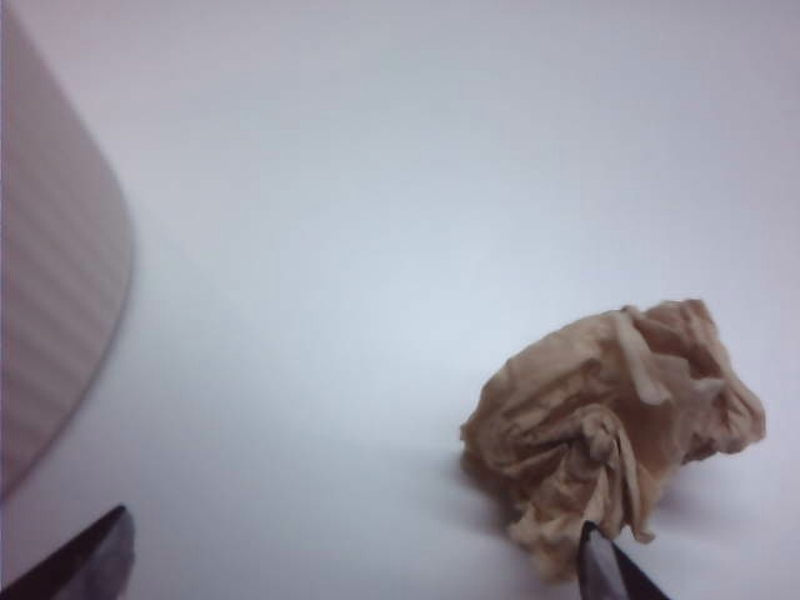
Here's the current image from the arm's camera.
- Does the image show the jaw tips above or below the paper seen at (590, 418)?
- In the image, the jaw tips are below the paper seen at (590, 418).
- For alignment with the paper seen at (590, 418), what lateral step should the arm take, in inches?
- Best guess: 1.8 in right.
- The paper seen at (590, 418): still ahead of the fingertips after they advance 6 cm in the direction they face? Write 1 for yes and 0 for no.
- 0
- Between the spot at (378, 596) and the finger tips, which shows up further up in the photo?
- In the photo, the finger tips appear further up.
